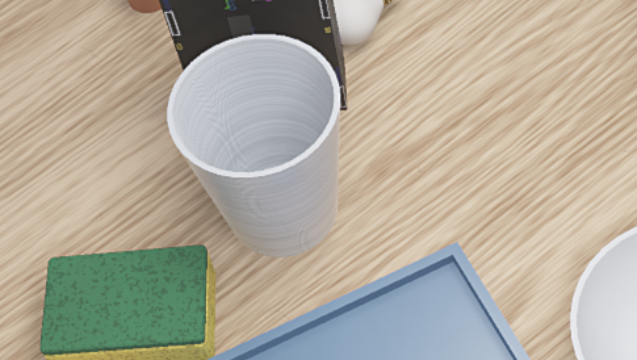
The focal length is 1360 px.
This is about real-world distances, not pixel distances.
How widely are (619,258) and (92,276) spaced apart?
11.20 inches

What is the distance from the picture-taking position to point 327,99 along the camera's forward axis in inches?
28.57

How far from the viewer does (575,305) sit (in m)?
0.699

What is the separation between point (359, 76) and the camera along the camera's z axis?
83.7cm

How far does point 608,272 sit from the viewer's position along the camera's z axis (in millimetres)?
718

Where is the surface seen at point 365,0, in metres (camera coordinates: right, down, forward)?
(0.029, -0.110, 0.828)

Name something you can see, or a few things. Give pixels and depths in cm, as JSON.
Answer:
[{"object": "bulb", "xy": [364, 7], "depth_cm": 82.5}]

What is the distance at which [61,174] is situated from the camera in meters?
0.826

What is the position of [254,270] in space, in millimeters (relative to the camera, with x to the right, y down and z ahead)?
(-37, 51, 773)

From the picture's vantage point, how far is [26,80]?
86.9 centimetres

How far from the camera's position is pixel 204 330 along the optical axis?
2.366ft

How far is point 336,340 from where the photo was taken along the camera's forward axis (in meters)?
0.739
